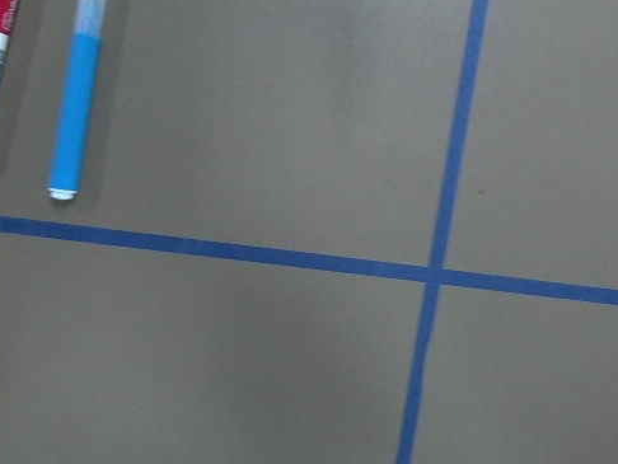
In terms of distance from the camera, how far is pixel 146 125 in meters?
0.37

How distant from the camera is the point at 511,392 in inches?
15.04

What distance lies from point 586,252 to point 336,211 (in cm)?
16.6

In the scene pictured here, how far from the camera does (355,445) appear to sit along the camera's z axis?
38.4cm

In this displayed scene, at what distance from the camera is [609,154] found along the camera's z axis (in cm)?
37.1

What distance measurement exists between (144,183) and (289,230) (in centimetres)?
9.4

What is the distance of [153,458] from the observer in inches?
15.06

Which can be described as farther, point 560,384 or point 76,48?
point 560,384

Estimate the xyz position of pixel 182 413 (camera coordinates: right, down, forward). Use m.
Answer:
(-0.081, 0.116, 0.380)

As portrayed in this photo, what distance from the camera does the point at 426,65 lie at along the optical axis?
0.36m

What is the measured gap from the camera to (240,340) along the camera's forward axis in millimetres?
377

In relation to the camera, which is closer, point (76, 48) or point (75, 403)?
point (76, 48)

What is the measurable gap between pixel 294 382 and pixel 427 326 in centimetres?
9.4

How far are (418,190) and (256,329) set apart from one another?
5.39 inches

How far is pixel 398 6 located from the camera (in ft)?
1.19

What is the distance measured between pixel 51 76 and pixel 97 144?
49 millimetres

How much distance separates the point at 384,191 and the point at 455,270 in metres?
0.07

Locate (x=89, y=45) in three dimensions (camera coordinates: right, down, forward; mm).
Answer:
(-129, -111, 352)

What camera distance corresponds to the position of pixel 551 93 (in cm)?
36.7

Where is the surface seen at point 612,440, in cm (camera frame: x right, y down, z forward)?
(20.4, 14.0, 38.6)
